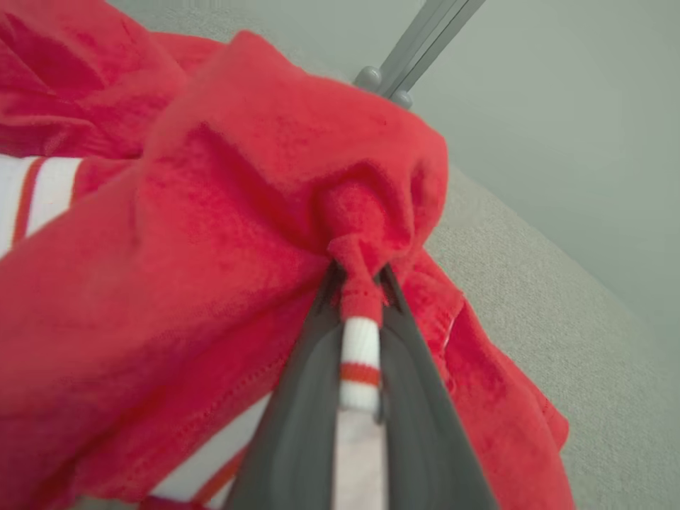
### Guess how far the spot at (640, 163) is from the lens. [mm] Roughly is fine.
519 mm.

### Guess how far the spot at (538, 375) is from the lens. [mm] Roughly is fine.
214 mm.

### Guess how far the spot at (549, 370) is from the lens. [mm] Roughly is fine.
223 mm.

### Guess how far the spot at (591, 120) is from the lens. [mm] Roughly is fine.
496 mm.

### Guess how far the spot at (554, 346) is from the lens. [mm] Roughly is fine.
238 mm.

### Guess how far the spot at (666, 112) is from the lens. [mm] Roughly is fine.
455 mm.

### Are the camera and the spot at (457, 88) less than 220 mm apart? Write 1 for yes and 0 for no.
0

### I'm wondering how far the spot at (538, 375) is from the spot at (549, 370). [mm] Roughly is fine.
15 mm.

